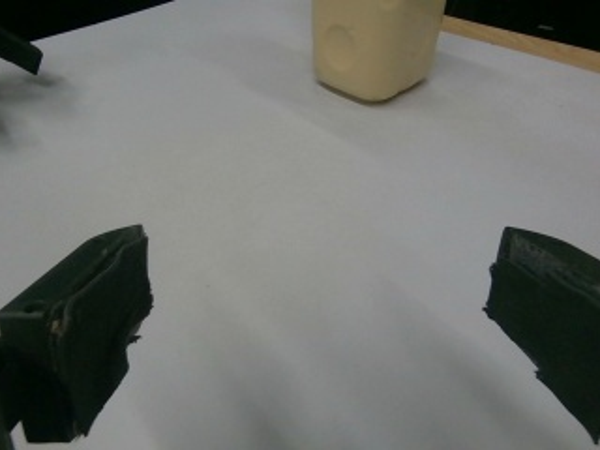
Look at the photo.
closest between the surface at (55, 169) and the surface at (419, 385) - the surface at (419, 385)
the surface at (469, 160) range from camera - 27.7 cm
distance between the surface at (55, 169) and the surface at (469, 160) - 29.0 cm
camera-to-surface at (184, 432) distance - 15.8 cm
the surface at (441, 164) distance from viewpoint - 27.5 cm
